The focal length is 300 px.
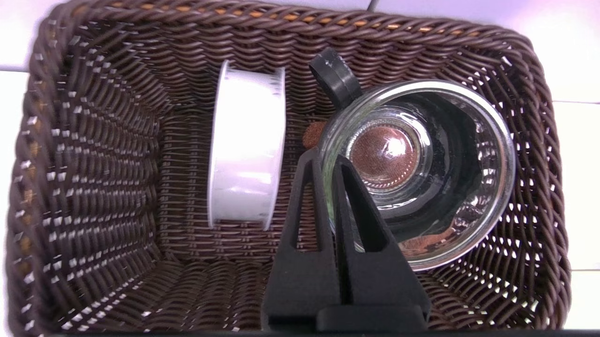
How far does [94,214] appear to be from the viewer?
18.0cm

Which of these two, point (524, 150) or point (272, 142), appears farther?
point (524, 150)

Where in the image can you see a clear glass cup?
(422, 172)

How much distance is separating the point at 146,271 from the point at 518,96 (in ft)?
0.92

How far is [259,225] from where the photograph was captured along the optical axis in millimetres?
252

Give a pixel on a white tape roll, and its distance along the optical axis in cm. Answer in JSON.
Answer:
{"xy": [246, 144], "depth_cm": 16.2}

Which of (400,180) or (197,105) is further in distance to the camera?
(197,105)

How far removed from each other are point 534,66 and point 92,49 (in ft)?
0.90

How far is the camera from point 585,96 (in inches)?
11.81

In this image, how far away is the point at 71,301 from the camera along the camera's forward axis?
15.7cm

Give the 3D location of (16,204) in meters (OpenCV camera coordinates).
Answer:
(-0.138, 0.017, 0.146)

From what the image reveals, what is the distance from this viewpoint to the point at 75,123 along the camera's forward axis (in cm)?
17.0

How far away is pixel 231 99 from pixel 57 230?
11.4cm

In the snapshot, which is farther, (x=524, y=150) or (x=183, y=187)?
(x=183, y=187)

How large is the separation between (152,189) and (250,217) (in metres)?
0.10

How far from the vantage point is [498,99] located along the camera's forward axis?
0.21 m

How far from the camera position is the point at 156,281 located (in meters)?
0.21

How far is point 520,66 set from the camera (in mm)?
195

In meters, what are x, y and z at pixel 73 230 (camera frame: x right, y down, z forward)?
(-0.125, 0.033, 0.166)
